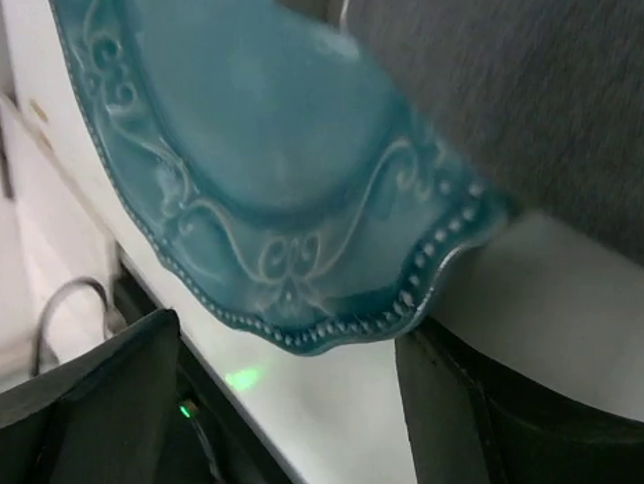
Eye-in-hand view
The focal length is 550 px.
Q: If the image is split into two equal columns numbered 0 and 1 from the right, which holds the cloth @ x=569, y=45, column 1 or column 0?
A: Column 0.
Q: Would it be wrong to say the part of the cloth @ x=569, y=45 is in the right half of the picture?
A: No.
